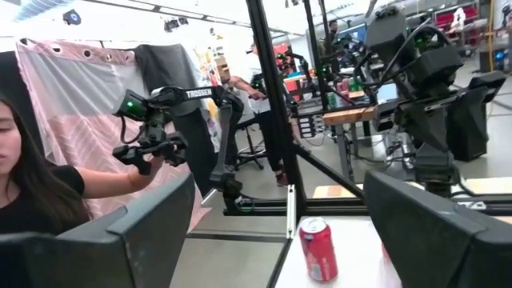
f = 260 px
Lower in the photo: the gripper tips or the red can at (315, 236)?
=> the red can at (315, 236)
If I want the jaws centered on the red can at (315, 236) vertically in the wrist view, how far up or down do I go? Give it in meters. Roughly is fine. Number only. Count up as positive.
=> -0.29
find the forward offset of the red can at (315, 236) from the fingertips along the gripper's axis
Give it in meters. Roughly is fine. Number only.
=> 0.31
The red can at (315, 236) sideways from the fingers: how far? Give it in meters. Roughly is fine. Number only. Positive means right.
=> 0.11
